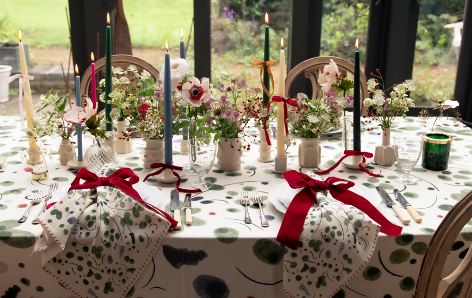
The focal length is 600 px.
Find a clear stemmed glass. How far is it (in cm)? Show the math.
Pixel: (202, 159)
Opposite edges: (201, 137), (202, 188)
Apparent span = √((202 - 201)² + (188 - 137)²) = 51 px
Physical span ≈ 12.2 cm
Distance from the camera = focal length × physical span / apparent span = 600 × 12.2 / 51 = 143.5 cm
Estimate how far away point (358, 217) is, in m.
1.276
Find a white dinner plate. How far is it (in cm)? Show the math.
Pixel: (290, 193)
Opposite edges: (269, 196), (375, 194)
Apparent span = √((375 - 269)² + (196 - 194)²) = 106 px
Physical span ≈ 25.0 cm
Distance from the camera = focal length × physical span / apparent span = 600 × 25.0 / 106 = 141.5 cm
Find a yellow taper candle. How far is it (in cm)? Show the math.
Pixel: (27, 91)
Opposite edges: (20, 30), (33, 147)
Apparent span = √((33 - 20)² + (147 - 30)²) = 118 px
Physical span ≈ 33.1 cm
Distance from the camera = focal length × physical span / apparent span = 600 × 33.1 / 118 = 168.3 cm
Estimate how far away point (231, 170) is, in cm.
161.5
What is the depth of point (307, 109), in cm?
159.0
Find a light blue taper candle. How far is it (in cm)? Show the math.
Pixel: (167, 111)
Opposite edges: (166, 40), (167, 164)
Apparent span = √((167 - 166)² + (164 - 40)²) = 124 px
Physical span ≈ 30.3 cm
Distance from the camera = focal length × physical span / apparent span = 600 × 30.3 / 124 = 146.6 cm
